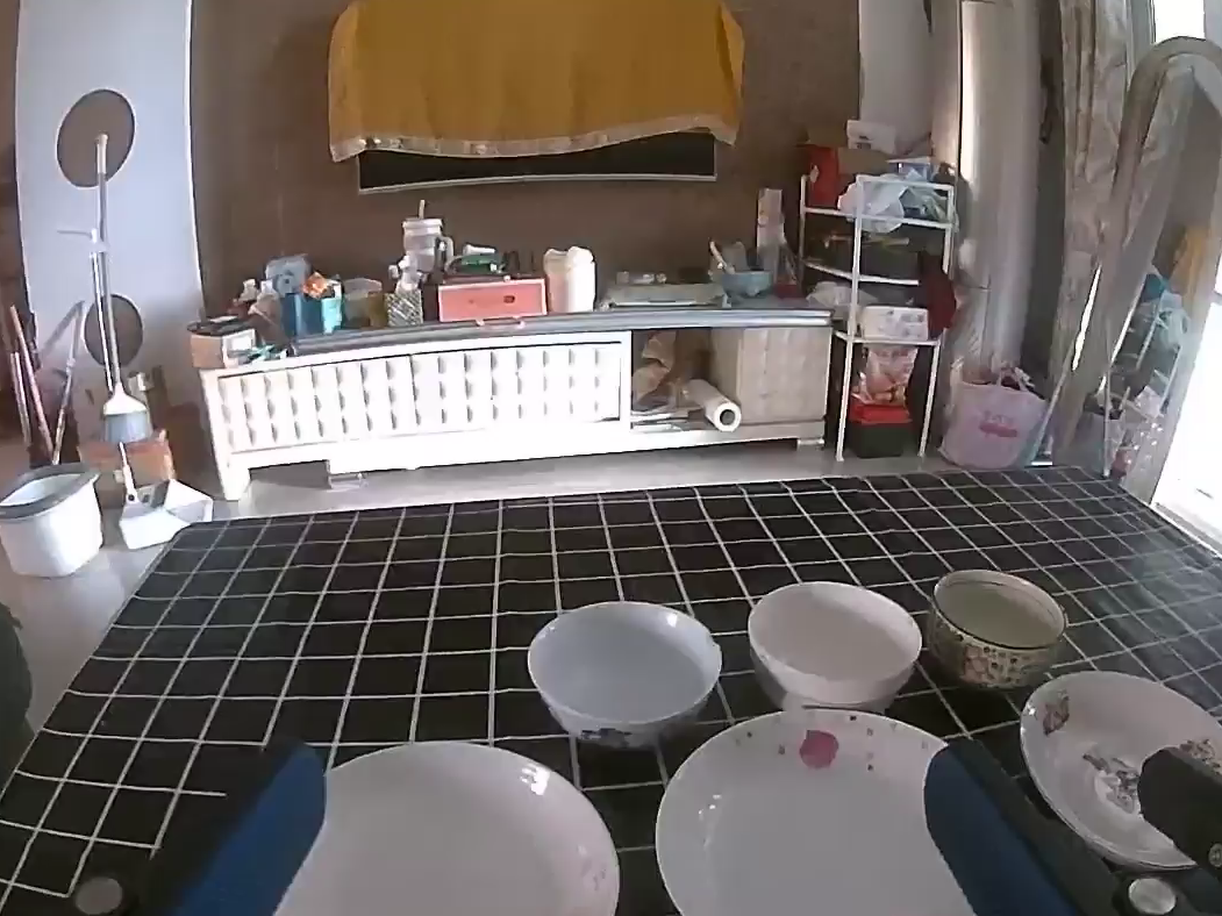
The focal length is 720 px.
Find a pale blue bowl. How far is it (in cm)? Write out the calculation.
Pixel: (626, 673)
Edges: (528, 670), (719, 679)
Apparent size = sqrt((719 - 528)^2 + (679 - 670)^2) = 191 px
Real size ≈ 11.5 cm
Distance from the camera = focal length * real size / apparent size = 720 * 11.5 / 191 = 43.4 cm
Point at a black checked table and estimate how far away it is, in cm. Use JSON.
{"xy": [379, 592], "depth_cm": 59.1}
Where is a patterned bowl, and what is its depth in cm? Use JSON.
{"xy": [998, 629], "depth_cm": 46.5}
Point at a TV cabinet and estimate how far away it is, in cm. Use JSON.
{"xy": [495, 394], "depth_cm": 182.9}
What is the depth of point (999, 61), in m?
1.559
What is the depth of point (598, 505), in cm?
74.0
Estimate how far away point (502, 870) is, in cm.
33.4
